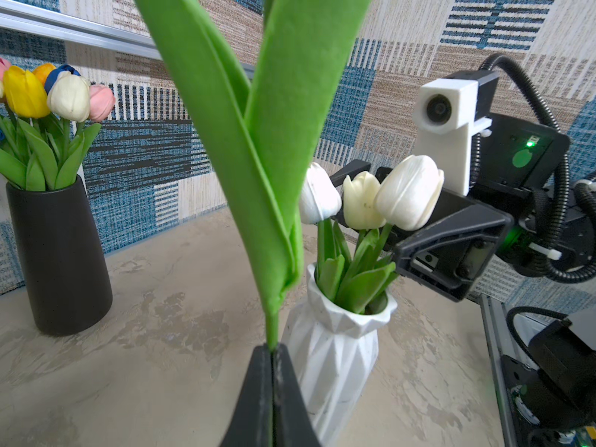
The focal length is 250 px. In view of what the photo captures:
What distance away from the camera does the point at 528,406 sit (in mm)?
428

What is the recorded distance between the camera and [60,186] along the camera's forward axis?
0.868 ft

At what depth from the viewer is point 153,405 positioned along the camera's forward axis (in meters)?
0.303

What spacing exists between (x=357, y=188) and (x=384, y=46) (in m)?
0.623

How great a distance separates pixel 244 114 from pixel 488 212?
189 mm

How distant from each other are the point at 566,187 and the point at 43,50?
0.659 meters

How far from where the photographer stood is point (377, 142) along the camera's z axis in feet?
2.380

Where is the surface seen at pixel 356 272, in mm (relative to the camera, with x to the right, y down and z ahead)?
(43, 34, 196)

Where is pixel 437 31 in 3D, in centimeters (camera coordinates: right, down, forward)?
(31.1, -40.4, 59.4)

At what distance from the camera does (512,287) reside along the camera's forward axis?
693 mm

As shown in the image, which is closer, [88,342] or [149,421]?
[149,421]

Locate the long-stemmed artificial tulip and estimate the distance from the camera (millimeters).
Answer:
(258, 155), 61 millimeters

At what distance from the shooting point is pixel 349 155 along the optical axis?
30.47 inches

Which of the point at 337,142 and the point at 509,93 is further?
the point at 337,142

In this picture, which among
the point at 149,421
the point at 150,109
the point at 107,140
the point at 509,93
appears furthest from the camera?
the point at 509,93

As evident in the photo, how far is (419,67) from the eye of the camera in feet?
2.065

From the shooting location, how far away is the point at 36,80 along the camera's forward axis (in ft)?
0.725

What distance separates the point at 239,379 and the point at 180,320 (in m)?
0.138
